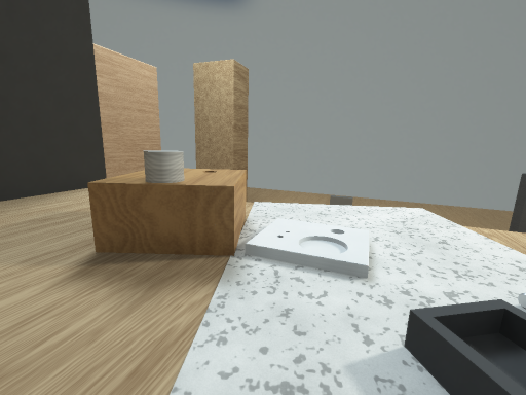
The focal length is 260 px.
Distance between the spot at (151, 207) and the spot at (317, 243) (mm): 173 mm
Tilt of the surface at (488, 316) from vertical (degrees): 0°
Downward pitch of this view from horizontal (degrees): 12°
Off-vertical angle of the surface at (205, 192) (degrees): 0°
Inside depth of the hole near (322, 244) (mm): 5 mm
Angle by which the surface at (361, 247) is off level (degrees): 0°
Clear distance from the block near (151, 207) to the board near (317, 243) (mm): 10 mm
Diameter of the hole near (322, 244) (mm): 49 mm
